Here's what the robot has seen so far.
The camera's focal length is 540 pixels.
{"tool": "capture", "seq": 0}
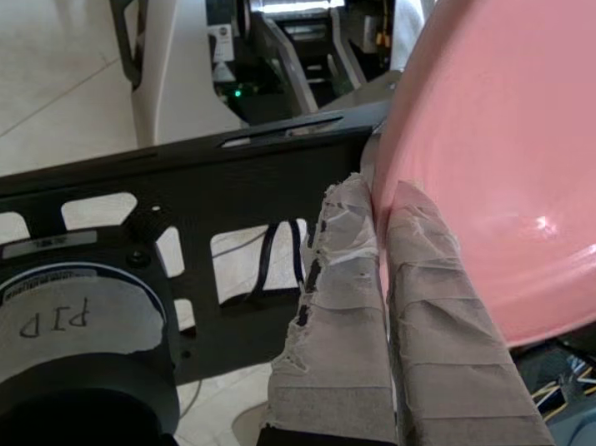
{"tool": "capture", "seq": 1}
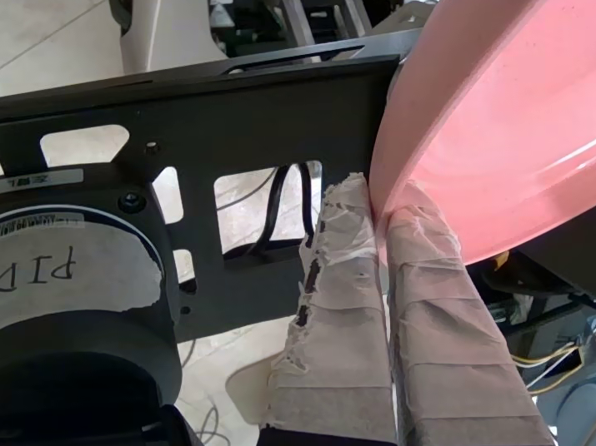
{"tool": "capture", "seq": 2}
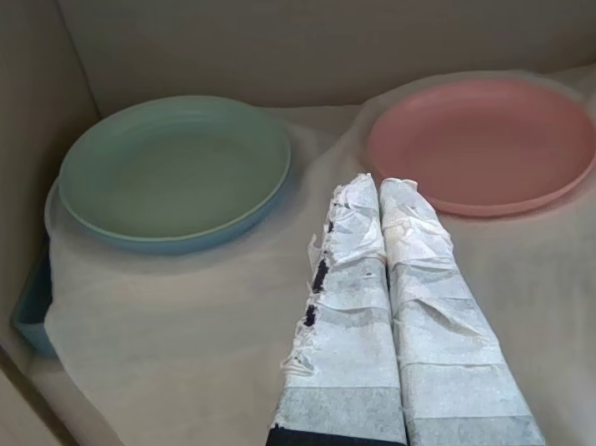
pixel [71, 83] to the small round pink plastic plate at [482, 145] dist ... 44.3 cm
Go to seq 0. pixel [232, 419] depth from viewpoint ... 168.1 cm
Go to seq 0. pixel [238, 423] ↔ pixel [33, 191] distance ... 158.1 cm
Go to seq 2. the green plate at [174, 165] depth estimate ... 50.8 cm
